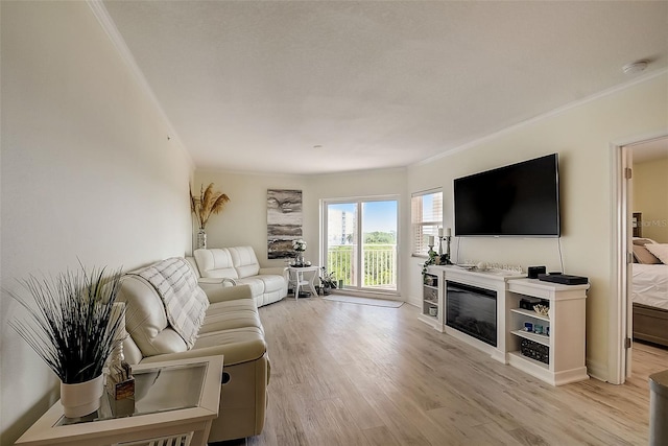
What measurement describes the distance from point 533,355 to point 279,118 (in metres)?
3.27

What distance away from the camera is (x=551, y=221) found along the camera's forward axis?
10.0 ft

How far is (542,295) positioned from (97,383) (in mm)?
3119

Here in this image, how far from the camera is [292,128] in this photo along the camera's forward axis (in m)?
3.67

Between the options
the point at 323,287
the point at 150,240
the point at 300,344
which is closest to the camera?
the point at 150,240

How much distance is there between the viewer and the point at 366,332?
13.3 feet

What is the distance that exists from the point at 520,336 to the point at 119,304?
3.29 metres

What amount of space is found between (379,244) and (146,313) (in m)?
4.89

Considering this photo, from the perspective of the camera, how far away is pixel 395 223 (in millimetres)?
6121

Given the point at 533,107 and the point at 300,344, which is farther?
the point at 300,344

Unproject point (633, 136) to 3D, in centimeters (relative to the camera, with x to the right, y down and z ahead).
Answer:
(232, -67, 254)

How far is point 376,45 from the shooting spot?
202cm

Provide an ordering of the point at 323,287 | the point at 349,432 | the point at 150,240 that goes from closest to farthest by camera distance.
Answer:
the point at 349,432, the point at 150,240, the point at 323,287

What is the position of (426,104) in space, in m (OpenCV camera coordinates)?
(0.84, -1.08, 2.99)

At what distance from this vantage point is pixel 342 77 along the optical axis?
2.45m

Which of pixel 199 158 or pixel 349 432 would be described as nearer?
pixel 349 432

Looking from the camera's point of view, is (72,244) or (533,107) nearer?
(72,244)

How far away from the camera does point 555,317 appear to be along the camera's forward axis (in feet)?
8.95

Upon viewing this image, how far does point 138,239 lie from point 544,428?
10.2 feet

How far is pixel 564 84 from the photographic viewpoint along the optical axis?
2568mm

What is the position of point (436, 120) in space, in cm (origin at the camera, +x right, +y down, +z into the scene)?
(107, -107, 342)

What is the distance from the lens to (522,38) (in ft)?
6.40

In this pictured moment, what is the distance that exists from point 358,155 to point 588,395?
3.72m
